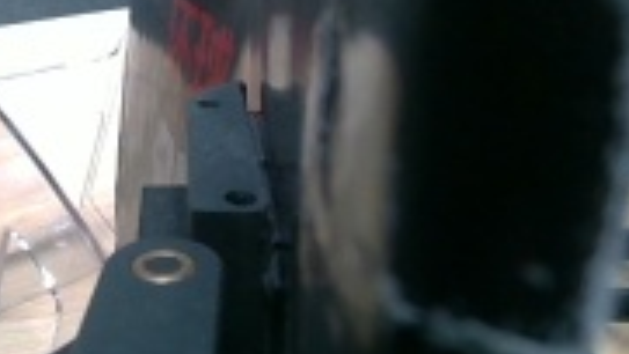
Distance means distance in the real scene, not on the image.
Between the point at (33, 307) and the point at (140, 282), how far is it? 35.6 cm
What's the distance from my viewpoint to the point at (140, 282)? 7.3 cm
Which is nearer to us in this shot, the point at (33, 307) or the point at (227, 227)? the point at (227, 227)
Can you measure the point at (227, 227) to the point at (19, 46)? 51.9 cm
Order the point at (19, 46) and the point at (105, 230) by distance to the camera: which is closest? the point at (105, 230)
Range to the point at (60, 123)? 39.5 cm
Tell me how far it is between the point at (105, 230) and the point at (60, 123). 7.9 cm
